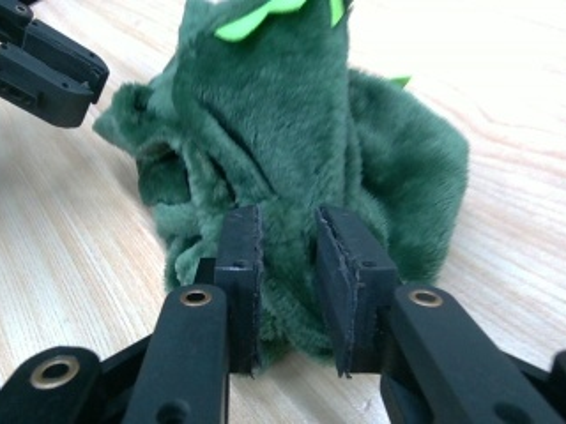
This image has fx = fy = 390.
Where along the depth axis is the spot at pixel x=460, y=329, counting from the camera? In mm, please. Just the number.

62

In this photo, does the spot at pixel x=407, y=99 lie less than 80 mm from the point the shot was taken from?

no

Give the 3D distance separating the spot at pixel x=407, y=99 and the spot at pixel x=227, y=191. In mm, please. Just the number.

74

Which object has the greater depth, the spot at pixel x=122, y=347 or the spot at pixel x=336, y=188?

spot at pixel x=122, y=347

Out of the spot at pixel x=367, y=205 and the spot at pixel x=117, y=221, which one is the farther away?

spot at pixel x=117, y=221

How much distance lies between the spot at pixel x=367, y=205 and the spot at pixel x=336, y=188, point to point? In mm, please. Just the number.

23

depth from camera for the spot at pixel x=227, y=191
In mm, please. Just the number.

116

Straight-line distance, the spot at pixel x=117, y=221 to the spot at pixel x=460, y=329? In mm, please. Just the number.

183

